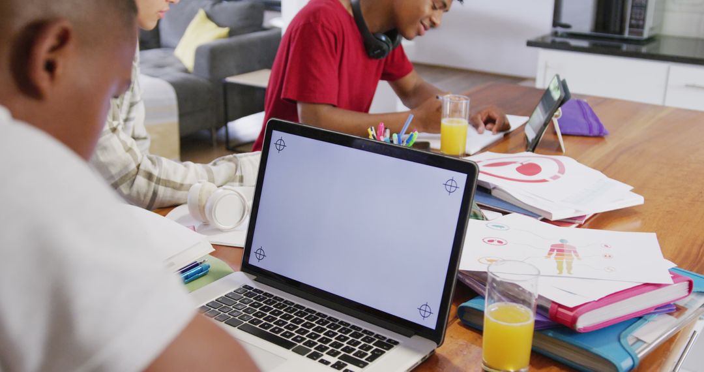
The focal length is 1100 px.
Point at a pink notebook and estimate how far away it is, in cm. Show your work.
Pixel: (622, 305)
Edges: (553, 320), (692, 285)
Size in pixels = sqrt((692 - 553)**2 + (320 - 285)**2) = 143 px
True size ~ 22.2 cm
Depth = focal length * true size / size in pixels = 1100 * 22.2 / 143 = 170.8 cm
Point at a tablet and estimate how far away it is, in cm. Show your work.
Pixel: (545, 111)
Edges: (526, 150), (562, 79)
Size in pixels = sqrt((562 - 526)**2 + (150 - 79)**2) = 80 px
True size ~ 17.9 cm
Depth = focal length * true size / size in pixels = 1100 * 17.9 / 80 = 246.1 cm
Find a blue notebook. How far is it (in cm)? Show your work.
Pixel: (498, 203)
Edges: (474, 194), (538, 218)
Size in pixels = sqrt((538 - 474)**2 + (218 - 194)**2) = 68 px
True size ~ 13.3 cm
Depth = focal length * true size / size in pixels = 1100 * 13.3 / 68 = 215.1 cm
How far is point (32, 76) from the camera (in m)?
1.29
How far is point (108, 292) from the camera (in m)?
1.23
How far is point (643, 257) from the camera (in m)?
1.83
